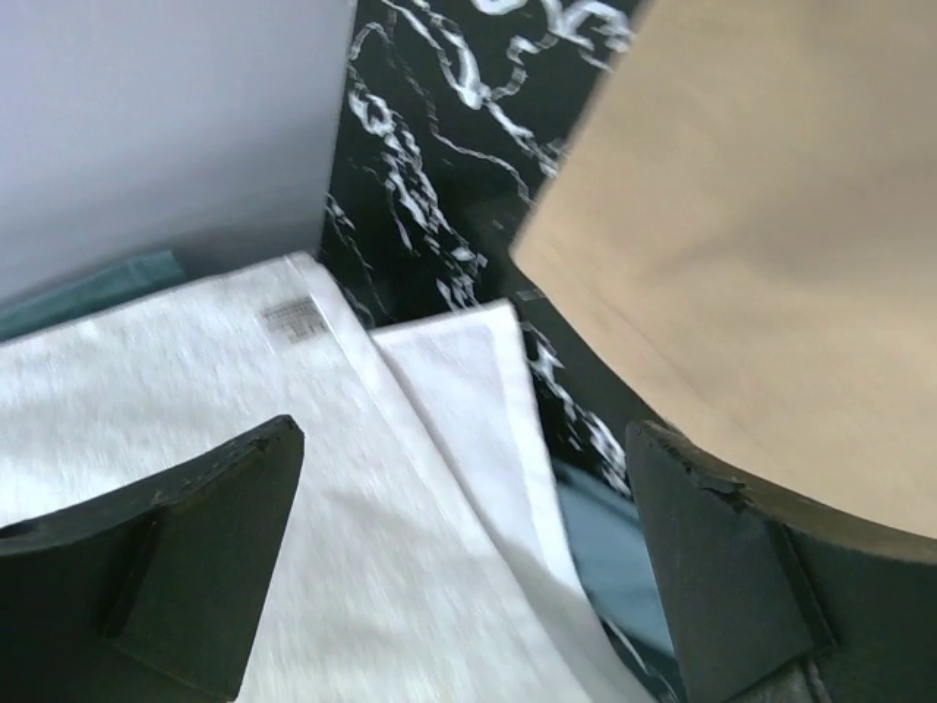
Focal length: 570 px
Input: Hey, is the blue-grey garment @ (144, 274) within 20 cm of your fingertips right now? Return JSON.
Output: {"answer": false}
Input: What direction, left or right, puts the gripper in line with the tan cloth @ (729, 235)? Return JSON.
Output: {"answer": "right"}
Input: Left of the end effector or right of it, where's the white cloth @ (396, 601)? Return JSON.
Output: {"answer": "left"}
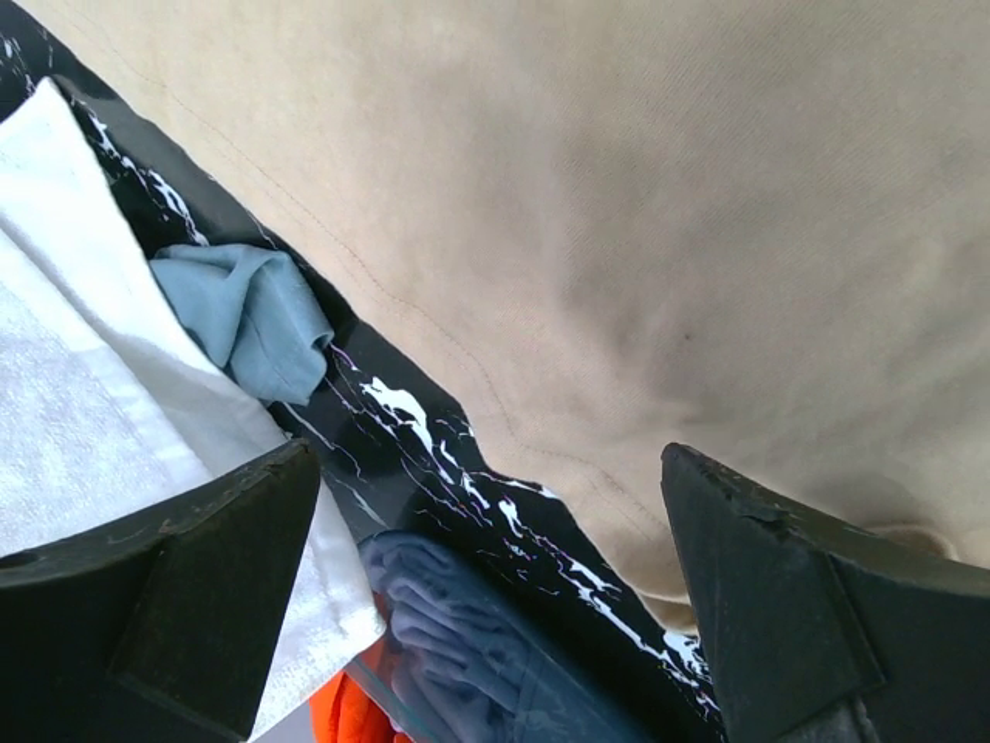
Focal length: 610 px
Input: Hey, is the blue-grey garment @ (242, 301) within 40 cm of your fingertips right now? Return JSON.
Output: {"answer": true}
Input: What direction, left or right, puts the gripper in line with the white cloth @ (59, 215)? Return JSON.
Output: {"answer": "left"}
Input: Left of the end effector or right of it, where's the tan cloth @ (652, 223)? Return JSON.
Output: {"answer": "right"}
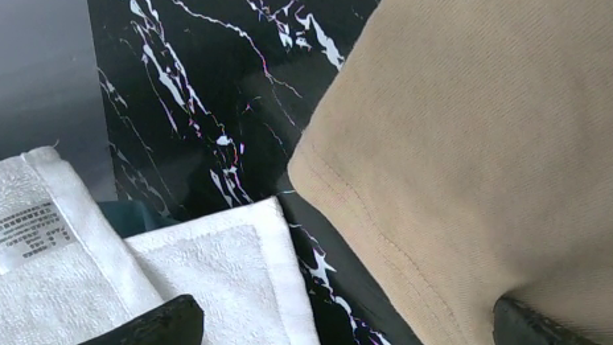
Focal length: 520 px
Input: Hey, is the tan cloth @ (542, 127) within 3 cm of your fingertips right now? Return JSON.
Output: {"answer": false}
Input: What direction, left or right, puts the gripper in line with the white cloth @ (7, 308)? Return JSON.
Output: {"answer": "left"}
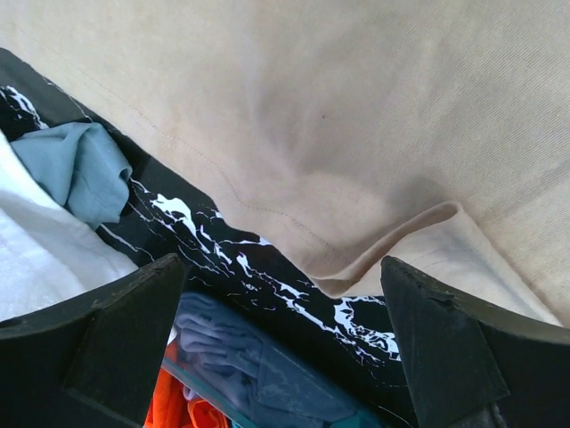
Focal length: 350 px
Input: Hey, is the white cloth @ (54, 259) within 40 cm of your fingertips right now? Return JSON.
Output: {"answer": true}
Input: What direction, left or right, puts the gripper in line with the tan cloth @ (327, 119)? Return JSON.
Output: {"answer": "right"}
